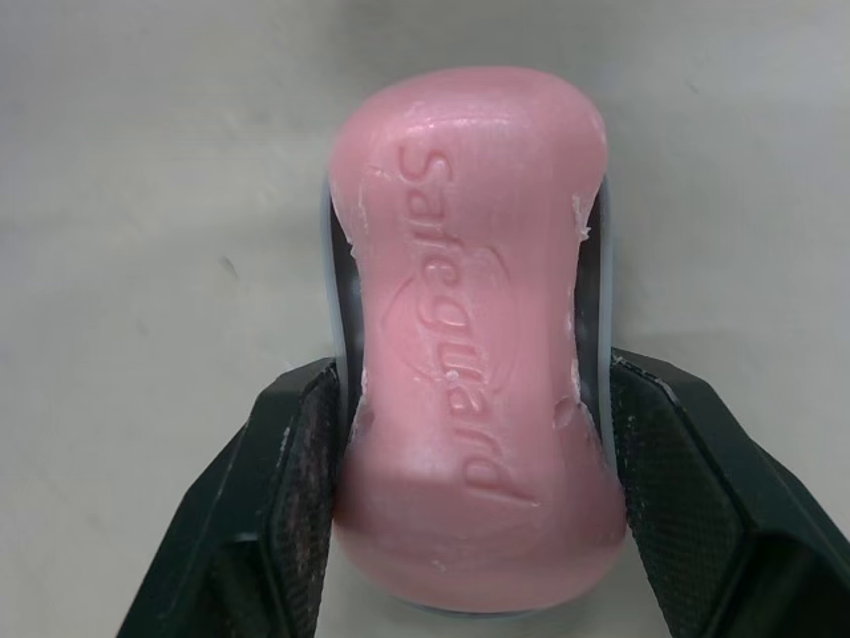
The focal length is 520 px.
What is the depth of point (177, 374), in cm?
10.5
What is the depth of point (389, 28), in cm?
12.1
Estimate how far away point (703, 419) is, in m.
0.069
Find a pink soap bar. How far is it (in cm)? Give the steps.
Location: (473, 320)
Edges: (457, 70), (486, 611)
Size in the image = √((486 - 457)² + (611 - 70)²) = 542 px
Real size ≈ 8.3 cm
Depth = focal length × real size / size in the image = 520 × 8.3 / 542 = 8.0 cm
